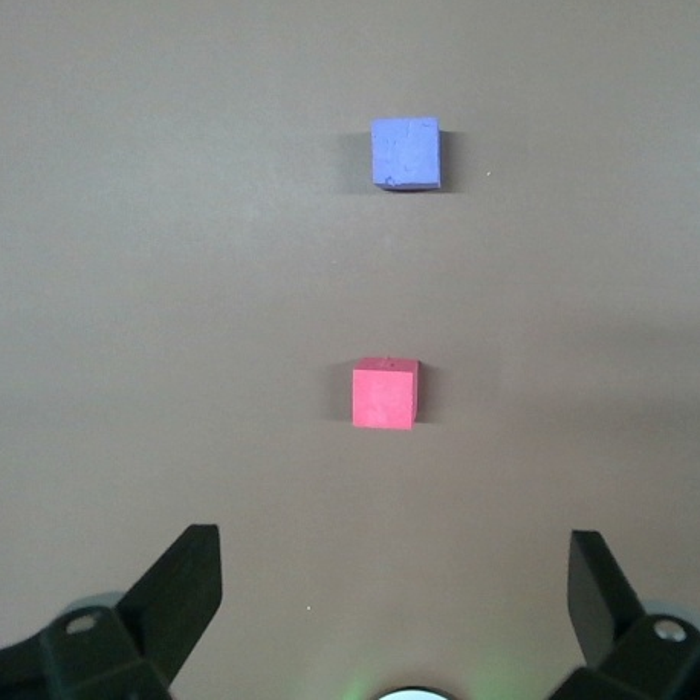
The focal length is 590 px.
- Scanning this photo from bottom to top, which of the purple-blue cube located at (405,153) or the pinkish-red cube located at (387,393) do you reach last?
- the purple-blue cube
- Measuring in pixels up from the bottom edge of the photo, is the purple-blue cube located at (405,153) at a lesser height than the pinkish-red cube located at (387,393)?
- no
